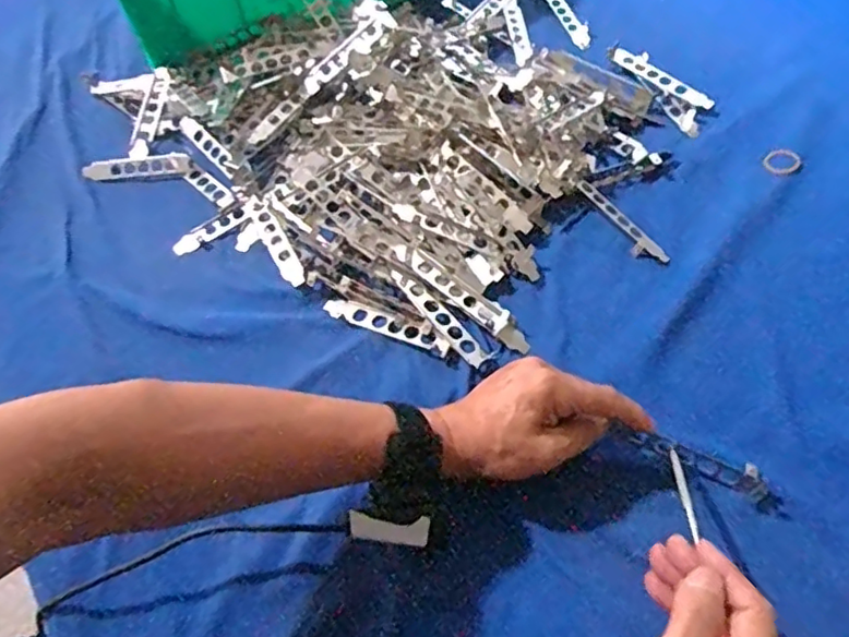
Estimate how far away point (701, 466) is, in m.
0.454
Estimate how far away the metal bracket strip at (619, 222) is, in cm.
58.6
